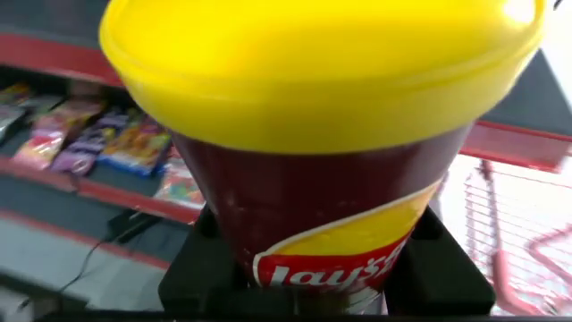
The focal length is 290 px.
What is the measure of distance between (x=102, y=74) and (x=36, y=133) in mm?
620

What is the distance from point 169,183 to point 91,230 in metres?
0.601

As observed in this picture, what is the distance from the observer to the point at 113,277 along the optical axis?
1.086 metres

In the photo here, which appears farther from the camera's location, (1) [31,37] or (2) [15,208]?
(2) [15,208]

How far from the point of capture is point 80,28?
1.358 ft

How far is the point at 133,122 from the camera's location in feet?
2.694

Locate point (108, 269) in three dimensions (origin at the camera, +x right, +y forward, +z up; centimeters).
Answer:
(-64.0, 110.3, -39.6)

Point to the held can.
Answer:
(323, 80)

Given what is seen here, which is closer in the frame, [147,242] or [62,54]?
[62,54]

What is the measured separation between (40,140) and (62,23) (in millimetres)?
528

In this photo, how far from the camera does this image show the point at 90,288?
42.58 inches

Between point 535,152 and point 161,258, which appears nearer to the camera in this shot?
point 535,152

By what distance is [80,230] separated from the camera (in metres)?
1.098

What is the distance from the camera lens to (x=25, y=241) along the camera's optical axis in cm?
117.9

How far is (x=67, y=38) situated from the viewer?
39.5 centimetres

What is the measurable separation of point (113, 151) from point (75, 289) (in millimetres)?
664

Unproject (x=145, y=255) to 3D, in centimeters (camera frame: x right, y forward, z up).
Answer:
(-48.2, 105.0, -32.7)

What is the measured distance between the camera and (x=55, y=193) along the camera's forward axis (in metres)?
1.173
